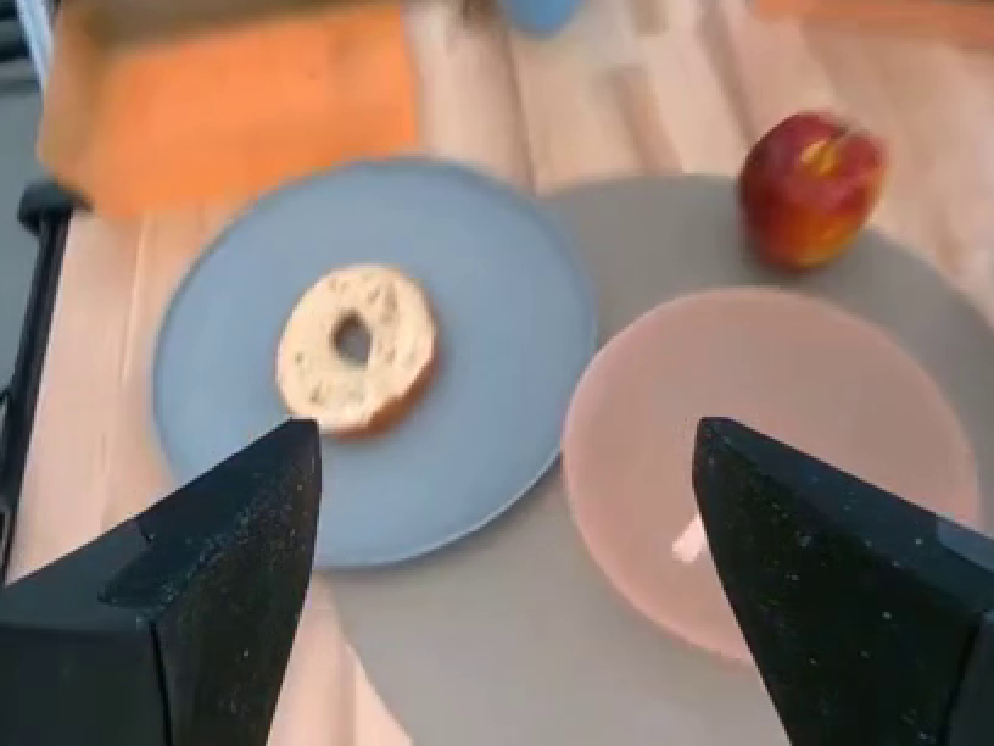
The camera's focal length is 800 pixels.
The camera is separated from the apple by 40.4 cm.
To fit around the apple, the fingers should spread 6.8 cm.
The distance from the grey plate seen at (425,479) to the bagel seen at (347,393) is 6.4 cm.
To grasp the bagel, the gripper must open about 9.3 cm.
